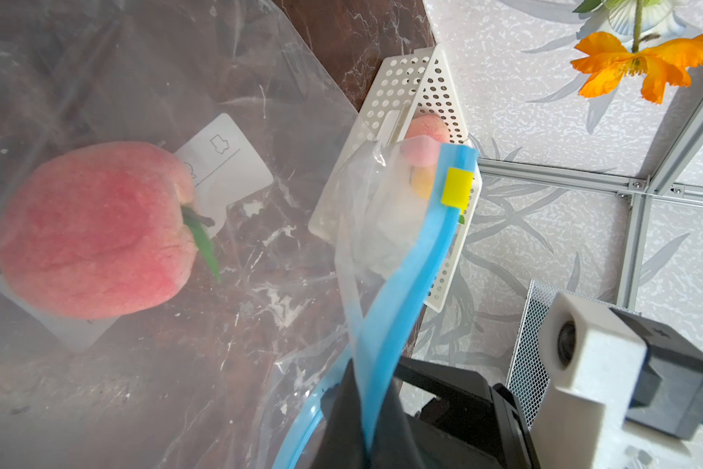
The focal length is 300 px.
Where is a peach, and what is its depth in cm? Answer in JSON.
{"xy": [93, 249], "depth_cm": 19.0}
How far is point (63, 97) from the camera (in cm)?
16.8
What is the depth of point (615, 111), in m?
0.56
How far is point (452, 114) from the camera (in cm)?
45.2
